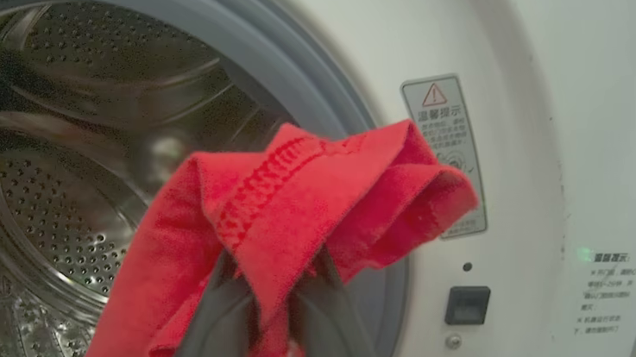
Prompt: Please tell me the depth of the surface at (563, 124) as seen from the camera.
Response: 0.158 m

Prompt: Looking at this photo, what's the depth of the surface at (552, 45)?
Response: 0.145 m

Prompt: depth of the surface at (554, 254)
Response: 0.180 m

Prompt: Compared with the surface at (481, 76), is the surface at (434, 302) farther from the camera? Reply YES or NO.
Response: YES

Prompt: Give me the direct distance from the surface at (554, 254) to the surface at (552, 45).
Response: 0.084 m

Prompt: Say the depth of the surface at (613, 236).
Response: 0.172 m

